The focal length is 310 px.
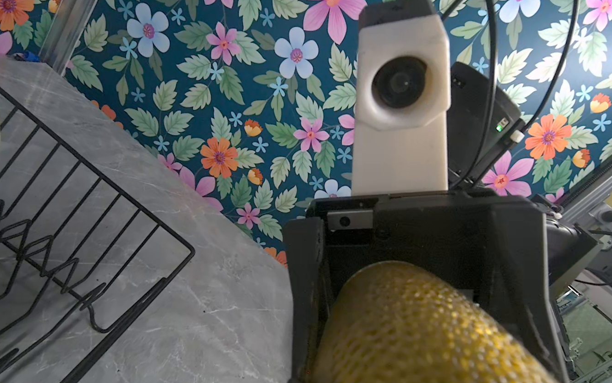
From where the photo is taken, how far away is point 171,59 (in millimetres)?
671

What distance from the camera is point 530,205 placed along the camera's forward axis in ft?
0.392

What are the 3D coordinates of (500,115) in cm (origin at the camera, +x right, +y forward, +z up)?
(13.5, 21.4, 4.9)

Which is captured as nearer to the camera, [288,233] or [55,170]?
[288,233]

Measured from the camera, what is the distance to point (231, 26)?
0.645 m

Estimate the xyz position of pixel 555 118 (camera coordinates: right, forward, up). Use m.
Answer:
(0.516, 0.632, 0.139)

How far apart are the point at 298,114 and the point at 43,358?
21.61 inches

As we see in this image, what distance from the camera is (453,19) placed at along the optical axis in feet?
1.980

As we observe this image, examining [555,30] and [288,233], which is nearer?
[288,233]

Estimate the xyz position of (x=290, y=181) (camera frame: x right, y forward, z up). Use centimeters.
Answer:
(-3.7, 72.6, 1.9)

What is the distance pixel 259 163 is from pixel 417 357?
67.9 centimetres

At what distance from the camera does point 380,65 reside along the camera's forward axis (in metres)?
0.126

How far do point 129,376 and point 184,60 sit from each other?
0.562 meters

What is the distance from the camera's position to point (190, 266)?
504mm

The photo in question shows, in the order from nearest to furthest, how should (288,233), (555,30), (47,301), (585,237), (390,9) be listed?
(390,9), (288,233), (47,301), (585,237), (555,30)

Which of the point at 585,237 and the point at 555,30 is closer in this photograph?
the point at 585,237

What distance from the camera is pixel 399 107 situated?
137mm

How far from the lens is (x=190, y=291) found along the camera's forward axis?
18.24 inches

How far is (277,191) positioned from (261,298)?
251 millimetres

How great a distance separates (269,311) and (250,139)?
0.353 meters

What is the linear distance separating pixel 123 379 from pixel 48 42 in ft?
2.131

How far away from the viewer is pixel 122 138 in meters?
0.628

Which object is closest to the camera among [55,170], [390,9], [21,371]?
[390,9]
